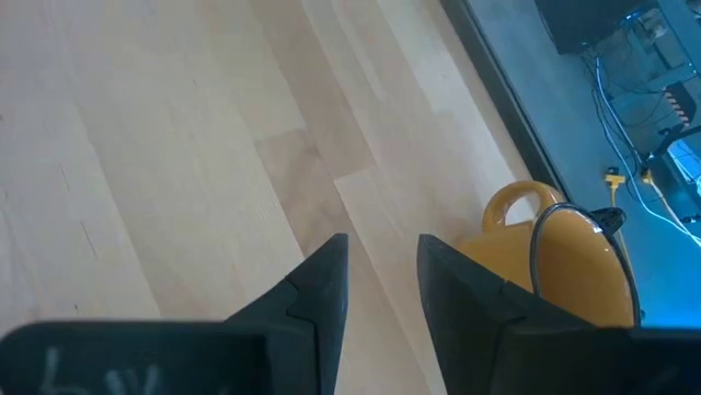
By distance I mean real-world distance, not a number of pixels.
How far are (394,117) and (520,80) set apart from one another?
222.1cm

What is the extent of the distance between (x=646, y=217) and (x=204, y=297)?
114.18 inches

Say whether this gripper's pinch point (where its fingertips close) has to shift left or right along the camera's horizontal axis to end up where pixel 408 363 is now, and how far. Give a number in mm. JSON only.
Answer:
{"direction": "right", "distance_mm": 32}

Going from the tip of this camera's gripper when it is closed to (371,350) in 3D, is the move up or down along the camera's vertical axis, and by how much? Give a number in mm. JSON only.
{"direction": "down", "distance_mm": 90}

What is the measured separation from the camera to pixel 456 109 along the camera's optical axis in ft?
1.230

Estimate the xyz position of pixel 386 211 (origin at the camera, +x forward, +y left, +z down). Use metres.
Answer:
(0.293, -0.029, 0.012)

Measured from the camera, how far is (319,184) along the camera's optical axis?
0.271 m

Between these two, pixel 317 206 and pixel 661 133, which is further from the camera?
pixel 661 133

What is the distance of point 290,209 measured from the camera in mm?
255

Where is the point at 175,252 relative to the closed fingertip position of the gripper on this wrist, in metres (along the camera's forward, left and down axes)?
(0.103, 0.115, 0.015)

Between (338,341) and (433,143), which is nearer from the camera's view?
(338,341)

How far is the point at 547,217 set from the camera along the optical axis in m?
0.238

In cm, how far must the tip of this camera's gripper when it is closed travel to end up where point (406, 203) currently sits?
20.0

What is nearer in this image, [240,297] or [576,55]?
[240,297]

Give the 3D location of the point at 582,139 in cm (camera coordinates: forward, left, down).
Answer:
(229.1, -150.7, -36.6)

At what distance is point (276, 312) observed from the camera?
0.060 m

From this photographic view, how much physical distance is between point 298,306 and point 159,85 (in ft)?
0.763

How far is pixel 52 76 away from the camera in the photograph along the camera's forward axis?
0.688ft

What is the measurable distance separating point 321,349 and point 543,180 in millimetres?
412

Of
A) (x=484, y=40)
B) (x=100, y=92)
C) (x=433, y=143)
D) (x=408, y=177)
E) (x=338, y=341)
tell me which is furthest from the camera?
(x=484, y=40)

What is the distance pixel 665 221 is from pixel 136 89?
10.374 feet

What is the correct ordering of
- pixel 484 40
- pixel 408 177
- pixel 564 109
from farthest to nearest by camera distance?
1. pixel 564 109
2. pixel 484 40
3. pixel 408 177

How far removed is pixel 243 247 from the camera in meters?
0.231

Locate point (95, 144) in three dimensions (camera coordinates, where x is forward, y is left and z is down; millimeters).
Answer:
(210, 151, -31)

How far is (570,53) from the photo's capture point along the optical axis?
8.602 feet

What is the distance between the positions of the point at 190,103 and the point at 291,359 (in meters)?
0.241

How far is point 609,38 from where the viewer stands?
2.618m
